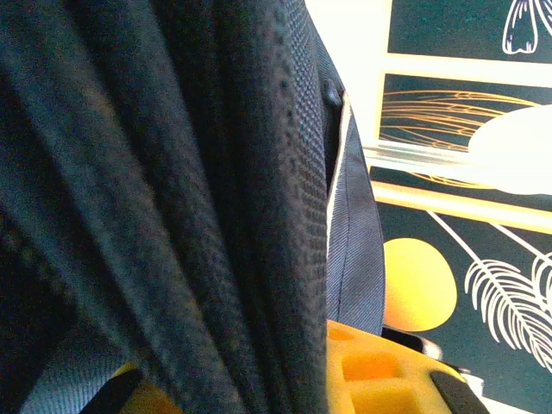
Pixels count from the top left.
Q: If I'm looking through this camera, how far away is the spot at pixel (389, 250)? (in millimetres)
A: roughly 686mm
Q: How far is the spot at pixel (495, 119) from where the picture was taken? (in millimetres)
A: roughly 547mm
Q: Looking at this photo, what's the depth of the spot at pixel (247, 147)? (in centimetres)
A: roughly 5.7cm
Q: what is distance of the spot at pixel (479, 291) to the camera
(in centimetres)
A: roughly 63.2cm
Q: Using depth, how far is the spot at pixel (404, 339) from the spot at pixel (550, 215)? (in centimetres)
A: roughly 60.7cm
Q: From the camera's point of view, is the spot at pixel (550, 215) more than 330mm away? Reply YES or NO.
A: YES
